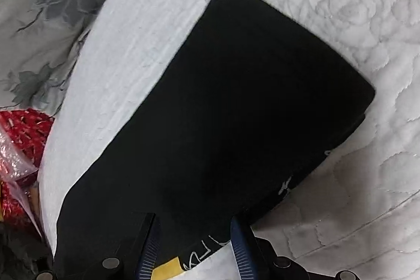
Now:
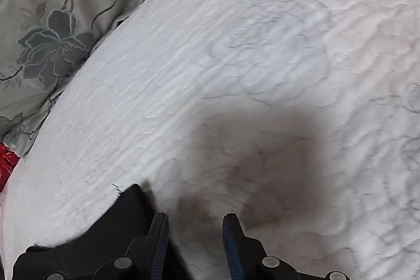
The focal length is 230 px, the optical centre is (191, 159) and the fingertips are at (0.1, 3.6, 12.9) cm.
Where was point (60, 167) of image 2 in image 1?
[102, 78]
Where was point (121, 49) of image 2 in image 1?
out of view
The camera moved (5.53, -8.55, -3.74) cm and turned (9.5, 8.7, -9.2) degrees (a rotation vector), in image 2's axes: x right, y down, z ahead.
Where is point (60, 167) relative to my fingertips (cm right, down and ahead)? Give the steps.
Same point in image 1: (102, 78)
Lens distortion: too large to triangulate
Estimated depth: about 28.3 cm
Right of the camera: about -18.4 cm
Down from the camera: about 1.1 cm
From the fingertips = (right, down, depth) - fingertips = (-18.4, 1.1, 28.3) - (0.1, 3.6, 12.9) = (-18.5, -2.5, 15.4) cm
Between the fingers? no
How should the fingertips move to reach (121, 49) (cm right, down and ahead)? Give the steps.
Same point in image 1: out of view, so can't triangulate
Estimated depth: about 26.6 cm
Right of the camera: about -9.2 cm
Down from the camera: about -14.4 cm
From the fingertips = (right, down, depth) - fingertips = (-9.2, -14.4, 26.6) - (0.1, 3.6, 12.9) = (-9.3, -18.0, 13.7) cm
Between the fingers? no
